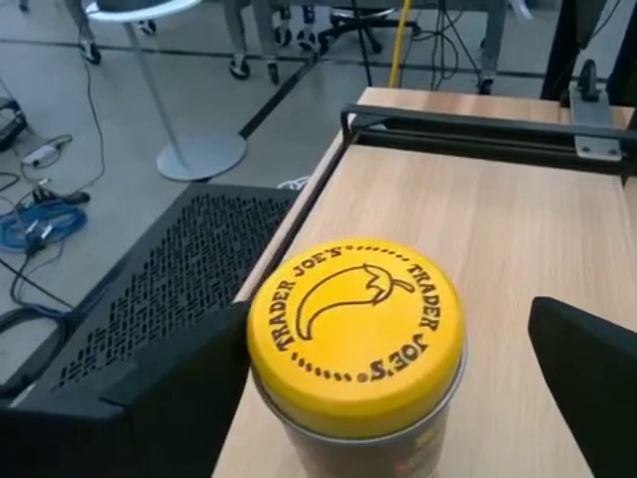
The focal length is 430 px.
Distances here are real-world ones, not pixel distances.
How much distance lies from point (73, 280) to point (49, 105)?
1.537 m

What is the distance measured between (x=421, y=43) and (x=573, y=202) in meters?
2.728

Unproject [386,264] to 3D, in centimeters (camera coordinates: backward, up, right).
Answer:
(-10.0, -0.6, 1.6)

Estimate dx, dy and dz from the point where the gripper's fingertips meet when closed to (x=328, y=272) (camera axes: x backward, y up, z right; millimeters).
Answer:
(8, 12, -18)

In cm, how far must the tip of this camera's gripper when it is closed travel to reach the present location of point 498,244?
16.2

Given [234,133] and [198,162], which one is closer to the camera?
[198,162]

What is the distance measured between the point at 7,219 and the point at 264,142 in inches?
41.33

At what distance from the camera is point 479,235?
0.825 feet

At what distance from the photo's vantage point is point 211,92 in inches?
96.92

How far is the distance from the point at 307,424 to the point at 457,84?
7.845ft

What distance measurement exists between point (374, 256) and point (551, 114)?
24.75 inches

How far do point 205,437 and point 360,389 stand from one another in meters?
0.030

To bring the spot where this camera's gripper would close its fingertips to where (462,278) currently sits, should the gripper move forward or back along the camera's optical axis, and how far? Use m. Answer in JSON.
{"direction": "forward", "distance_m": 0.122}

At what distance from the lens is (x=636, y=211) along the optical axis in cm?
44.8

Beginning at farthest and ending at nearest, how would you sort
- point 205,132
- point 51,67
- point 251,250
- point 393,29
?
point 51,67, point 393,29, point 205,132, point 251,250

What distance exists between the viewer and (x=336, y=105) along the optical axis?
223.2 centimetres

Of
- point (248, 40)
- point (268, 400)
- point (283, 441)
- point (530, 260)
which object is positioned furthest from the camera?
point (248, 40)

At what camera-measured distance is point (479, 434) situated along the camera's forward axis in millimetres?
170

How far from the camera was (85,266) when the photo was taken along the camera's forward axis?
5.126ft

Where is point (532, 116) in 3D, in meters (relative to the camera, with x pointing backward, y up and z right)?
(-0.607, 0.182, 0.317)

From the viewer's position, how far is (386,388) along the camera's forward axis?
7.9 cm

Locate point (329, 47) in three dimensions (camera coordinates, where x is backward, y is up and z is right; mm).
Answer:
(-2820, 1253, 80)

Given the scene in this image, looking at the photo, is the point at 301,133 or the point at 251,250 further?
the point at 301,133

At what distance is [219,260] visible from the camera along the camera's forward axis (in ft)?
2.236

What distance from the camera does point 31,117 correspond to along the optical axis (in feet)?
8.091

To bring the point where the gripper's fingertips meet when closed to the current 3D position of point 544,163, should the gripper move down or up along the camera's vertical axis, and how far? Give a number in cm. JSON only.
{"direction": "up", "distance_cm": 11.8}
